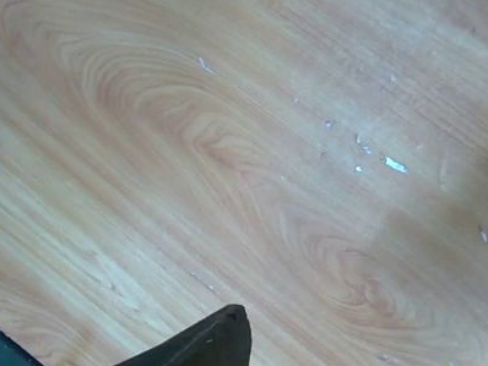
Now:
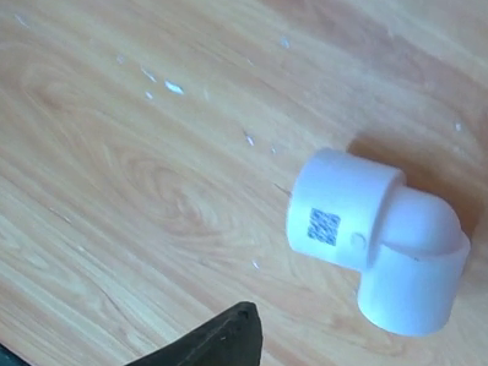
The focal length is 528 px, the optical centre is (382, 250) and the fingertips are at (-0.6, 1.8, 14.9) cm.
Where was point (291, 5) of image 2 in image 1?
out of view
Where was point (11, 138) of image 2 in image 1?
[157, 190]
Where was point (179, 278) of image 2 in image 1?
out of view
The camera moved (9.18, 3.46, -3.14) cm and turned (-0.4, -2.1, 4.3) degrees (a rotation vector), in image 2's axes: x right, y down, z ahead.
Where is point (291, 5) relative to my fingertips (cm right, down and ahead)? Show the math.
In image 1: out of view, so can't triangulate
Depth ≈ 18.0 cm
Right of the camera = (x − centre x) × depth / focal length = (291 − 382) × 18.0 / 528 = -3.1 cm
Down from the camera = (y − centre y) × depth / focal length = (5 − 250) × 18.0 / 528 = -8.4 cm
From the fingertips = (right, down, depth) − fingertips = (-3.1, -8.4, 18.0) − (-0.6, 1.8, 14.9) = (-2.5, -10.2, 3.1) cm
Would closing now pinch that exact spot? no
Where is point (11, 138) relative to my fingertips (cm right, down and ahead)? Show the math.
In image 1: (157, 190)
Lens distortion: small
Without the rotation = (157, 190) rotated by (0.4, 2.1, -4.3) degrees = (175, 203)
Parallax in x = 175 − 11 = 164 px
Pixels from centre = 175 − 382 = -207 px
Depth = (focal length × move right − pixels from centre × move ahead) / parallax = (528 × 9.18 − (-207) × (-3.14)) / 164 = (4847.04 − 649.98) / 164 = 4197.06 / 164 = 25.6 cm
Right of the camera ≈ -18.2 cm
Down from the camera ≈ -5.5 cm
From the fingertips = (right, down, depth) − fingertips = (-18.2, -5.5, 25.6) − (-0.6, 1.8, 14.9) = (-17.6, -7.3, 10.7) cm
Would closing now pinch that exact spot? no
